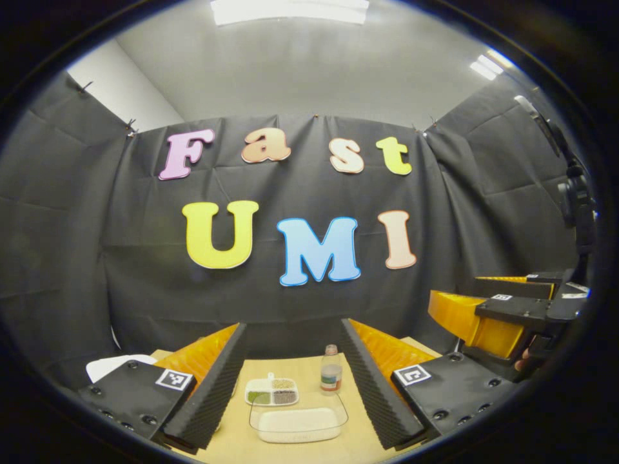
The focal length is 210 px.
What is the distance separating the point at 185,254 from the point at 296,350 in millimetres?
733

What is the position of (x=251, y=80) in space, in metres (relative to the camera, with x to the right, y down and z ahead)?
(-0.554, -1.835, 1.556)

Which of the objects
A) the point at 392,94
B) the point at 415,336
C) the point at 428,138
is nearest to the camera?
the point at 415,336

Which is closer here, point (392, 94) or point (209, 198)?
point (209, 198)

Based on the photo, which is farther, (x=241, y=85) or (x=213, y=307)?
(x=241, y=85)

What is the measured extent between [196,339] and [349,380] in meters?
0.724

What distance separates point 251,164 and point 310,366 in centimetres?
110.3

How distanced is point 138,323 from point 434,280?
4.712 ft

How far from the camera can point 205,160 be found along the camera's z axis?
3.049ft

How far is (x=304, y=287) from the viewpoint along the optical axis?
0.871 meters

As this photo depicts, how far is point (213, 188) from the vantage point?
908 millimetres

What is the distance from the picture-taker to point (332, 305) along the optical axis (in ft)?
2.822

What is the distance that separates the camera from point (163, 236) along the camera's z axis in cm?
80.6

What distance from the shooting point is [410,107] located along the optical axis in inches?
67.30

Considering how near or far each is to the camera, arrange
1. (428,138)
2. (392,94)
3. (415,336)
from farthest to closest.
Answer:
(392,94), (428,138), (415,336)

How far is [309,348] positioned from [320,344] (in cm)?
5.8

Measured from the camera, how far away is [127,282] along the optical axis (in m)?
0.705

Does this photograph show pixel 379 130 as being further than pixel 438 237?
Yes

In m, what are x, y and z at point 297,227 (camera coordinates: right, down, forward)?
(-0.052, -0.021, 0.909)

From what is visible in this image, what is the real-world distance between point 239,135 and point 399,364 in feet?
4.023

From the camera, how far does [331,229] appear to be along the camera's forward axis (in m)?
0.917

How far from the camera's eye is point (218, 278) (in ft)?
2.722

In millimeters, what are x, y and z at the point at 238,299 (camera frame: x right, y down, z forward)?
(-311, 341, 829)
